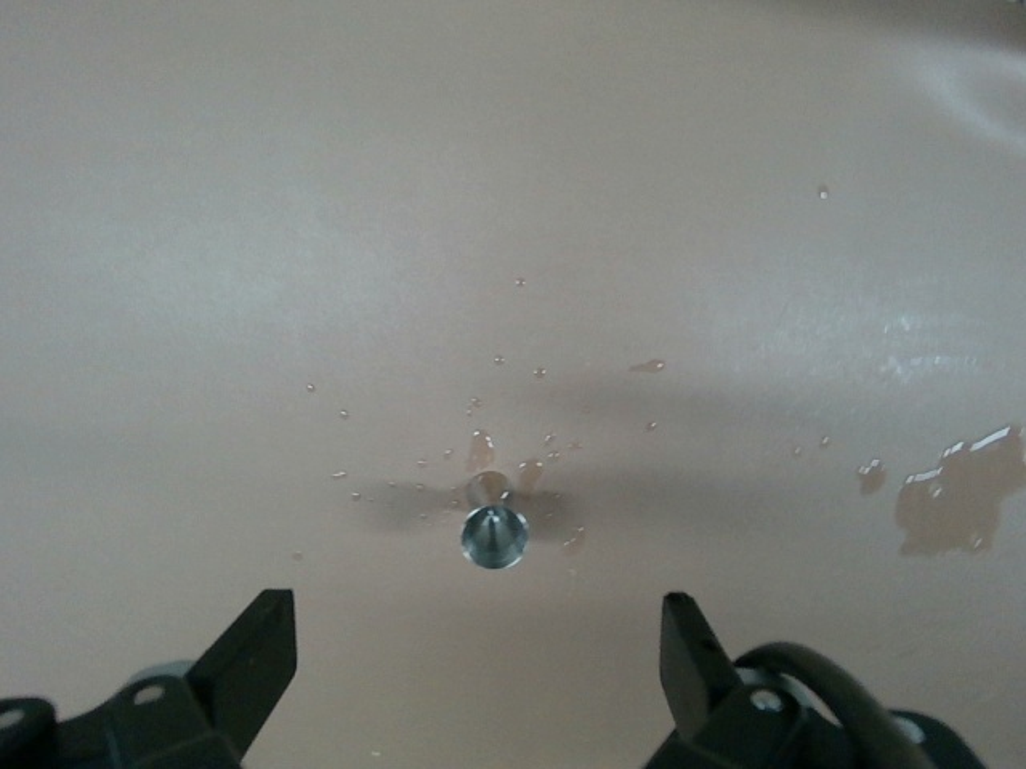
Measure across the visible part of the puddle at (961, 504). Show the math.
Actual span ≈ 10.4 cm
Edges: (957, 445), (965, 550)
Span in the image = √((965 - 957)² + (550 - 445)²) = 105 px
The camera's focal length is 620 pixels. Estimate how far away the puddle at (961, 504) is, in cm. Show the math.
Depth = focal length × actual span / span in the image = 620 × 10.4 / 105 = 61.4 cm
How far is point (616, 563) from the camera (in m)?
0.567
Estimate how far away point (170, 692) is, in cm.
10.7
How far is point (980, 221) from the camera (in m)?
0.563
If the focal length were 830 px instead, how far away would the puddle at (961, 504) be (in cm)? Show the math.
Depth = focal length × actual span / span in the image = 830 × 10.4 / 105 = 82.2 cm
